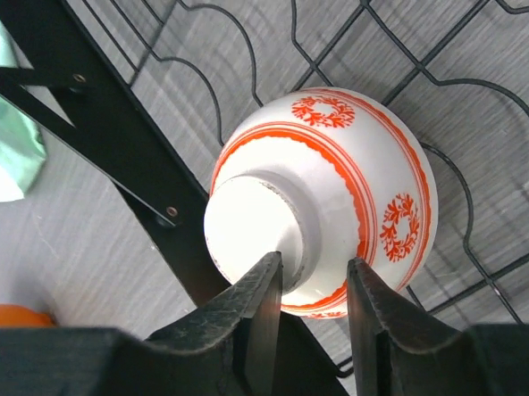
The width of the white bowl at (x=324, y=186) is 9.2 centimetres.
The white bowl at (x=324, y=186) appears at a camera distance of 13.2 centimetres.
